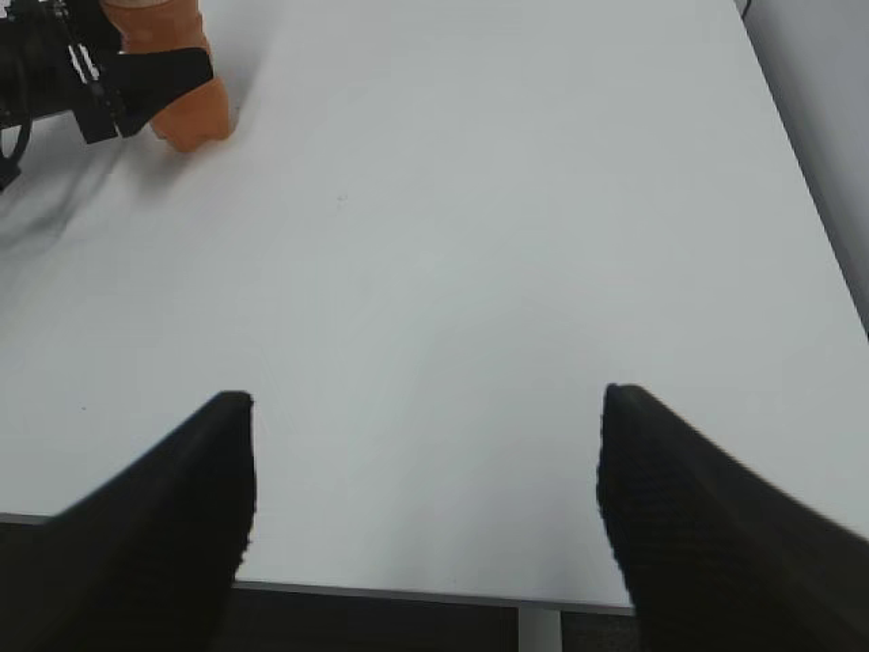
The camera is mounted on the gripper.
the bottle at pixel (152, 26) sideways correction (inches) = left: 6.5
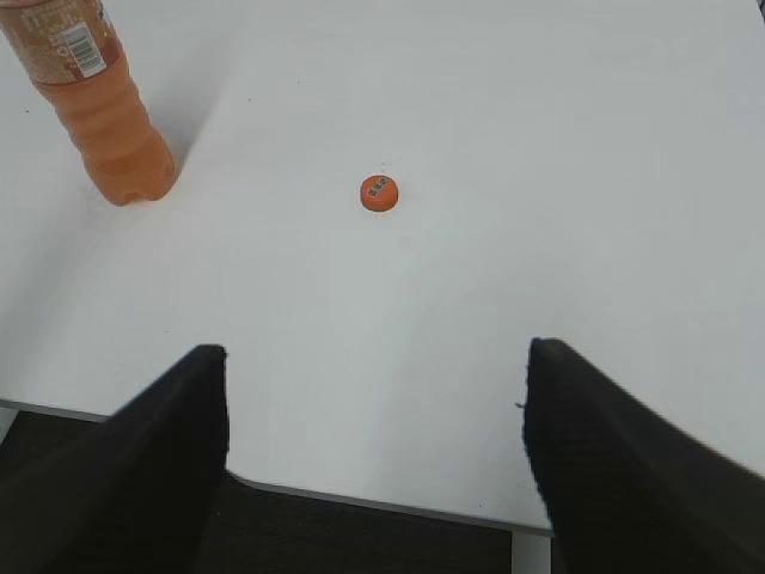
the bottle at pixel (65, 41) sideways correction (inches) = left: 7.2
